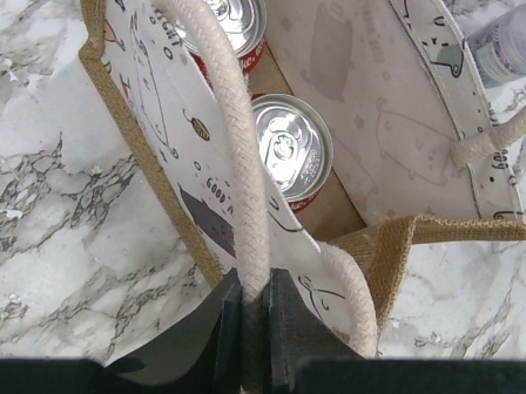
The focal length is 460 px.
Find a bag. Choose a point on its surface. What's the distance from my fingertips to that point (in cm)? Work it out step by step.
Where the fingertips would meet: pixel (256, 279), depth ≈ 14.9 cm
Bag: pixel (430, 107), depth ≈ 26.0 cm
Ahead = object depth - fingertip depth = 26.0 - 14.9 = 11.1 cm
Right of the fingertips ≈ 9.3 cm
Down from the fingertips ≈ -8.3 cm
Distance = sqrt(ahead^2 + right^2 + down^2) = sqrt(11.1^2 + 9.3^2 + (-8.3)^2) = 16.7 cm
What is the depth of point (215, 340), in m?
0.089
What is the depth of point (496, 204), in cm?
23.5
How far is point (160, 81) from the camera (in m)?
0.206
